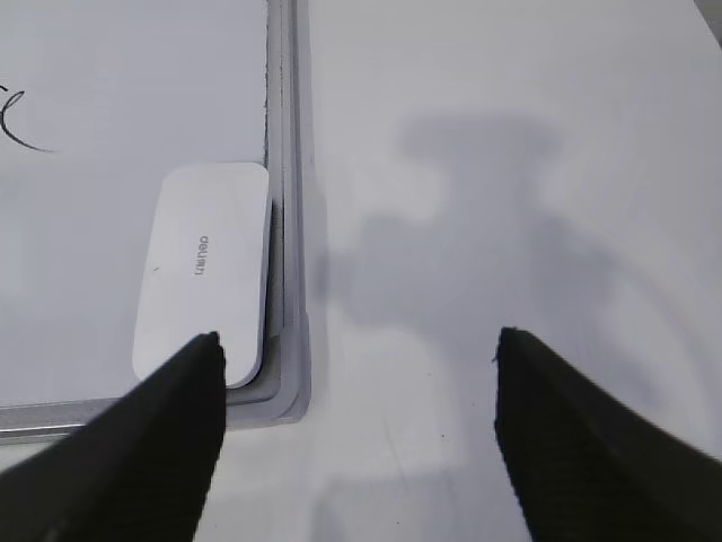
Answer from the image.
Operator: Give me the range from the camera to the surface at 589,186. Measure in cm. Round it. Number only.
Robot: 35
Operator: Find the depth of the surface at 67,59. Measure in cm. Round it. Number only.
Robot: 42
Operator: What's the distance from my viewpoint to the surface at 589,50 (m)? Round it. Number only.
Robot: 0.40
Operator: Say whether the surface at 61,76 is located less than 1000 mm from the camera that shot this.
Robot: Yes
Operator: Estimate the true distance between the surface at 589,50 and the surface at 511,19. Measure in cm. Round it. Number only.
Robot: 6
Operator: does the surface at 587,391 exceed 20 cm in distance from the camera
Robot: No
